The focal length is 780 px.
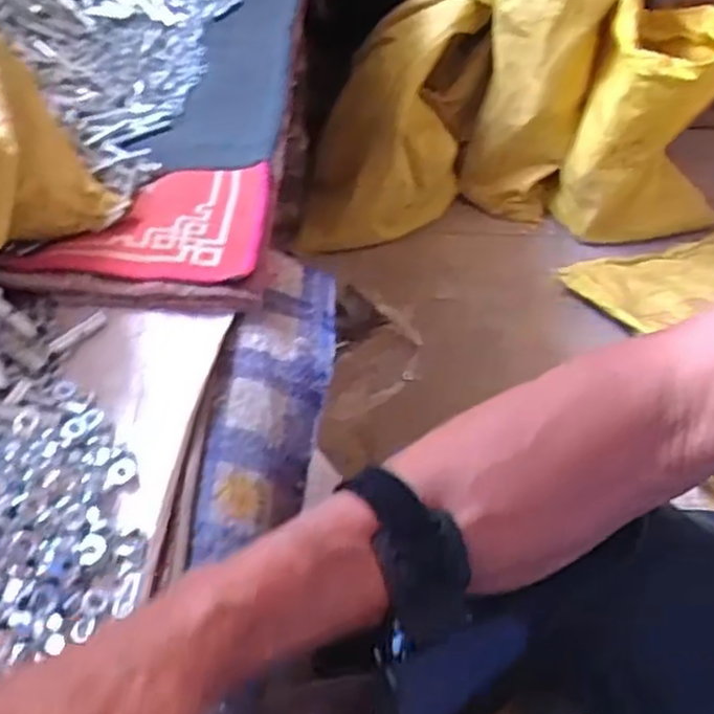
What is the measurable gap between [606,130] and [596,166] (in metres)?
0.060

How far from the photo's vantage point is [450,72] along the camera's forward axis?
130.3 cm

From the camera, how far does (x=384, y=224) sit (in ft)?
4.207

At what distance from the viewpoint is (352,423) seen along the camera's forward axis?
1.074 meters

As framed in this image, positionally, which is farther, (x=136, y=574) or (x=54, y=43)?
(x=54, y=43)

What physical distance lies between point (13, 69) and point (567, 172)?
0.950 metres

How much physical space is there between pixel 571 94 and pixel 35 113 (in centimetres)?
88.8

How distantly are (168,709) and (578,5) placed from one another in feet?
3.601

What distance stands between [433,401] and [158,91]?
583mm

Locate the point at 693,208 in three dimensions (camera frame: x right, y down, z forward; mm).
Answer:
(565, -249, 1358)

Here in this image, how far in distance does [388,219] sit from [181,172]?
686mm

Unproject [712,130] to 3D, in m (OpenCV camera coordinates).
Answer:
(0.708, -0.453, 1.616)

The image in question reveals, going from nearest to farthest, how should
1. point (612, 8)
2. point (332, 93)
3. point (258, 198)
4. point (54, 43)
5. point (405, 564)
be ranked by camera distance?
point (405, 564)
point (258, 198)
point (54, 43)
point (612, 8)
point (332, 93)

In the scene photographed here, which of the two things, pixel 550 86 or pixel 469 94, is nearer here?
pixel 550 86

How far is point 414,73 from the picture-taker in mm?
1177

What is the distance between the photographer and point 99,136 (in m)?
0.665

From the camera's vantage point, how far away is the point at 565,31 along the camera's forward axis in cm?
113.0

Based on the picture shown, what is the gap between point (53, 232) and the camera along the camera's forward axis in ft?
1.799

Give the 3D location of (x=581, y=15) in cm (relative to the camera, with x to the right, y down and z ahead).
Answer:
(31.0, -47.5, 111.4)

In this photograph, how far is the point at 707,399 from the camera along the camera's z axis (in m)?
0.335

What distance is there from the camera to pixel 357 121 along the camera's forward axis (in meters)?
1.294

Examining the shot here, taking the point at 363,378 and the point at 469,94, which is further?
the point at 469,94

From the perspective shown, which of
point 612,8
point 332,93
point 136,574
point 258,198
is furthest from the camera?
point 332,93
